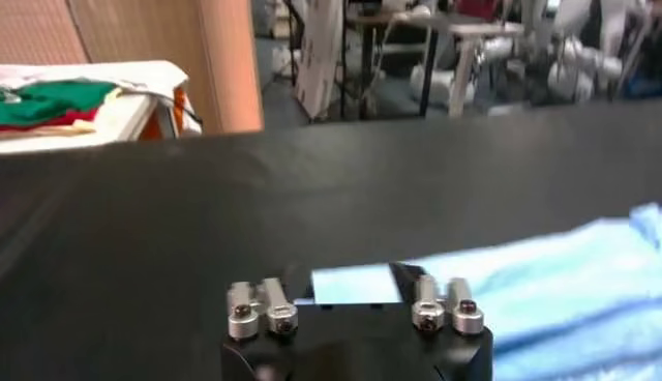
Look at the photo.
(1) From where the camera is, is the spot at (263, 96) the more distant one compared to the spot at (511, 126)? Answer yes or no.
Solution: Yes
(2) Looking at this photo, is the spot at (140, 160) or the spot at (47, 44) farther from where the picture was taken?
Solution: The spot at (47, 44)
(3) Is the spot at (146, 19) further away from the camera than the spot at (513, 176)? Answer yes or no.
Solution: Yes
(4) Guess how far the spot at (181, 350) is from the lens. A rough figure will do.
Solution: About 0.25 meters
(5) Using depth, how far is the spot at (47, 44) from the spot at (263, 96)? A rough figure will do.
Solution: About 1.88 meters
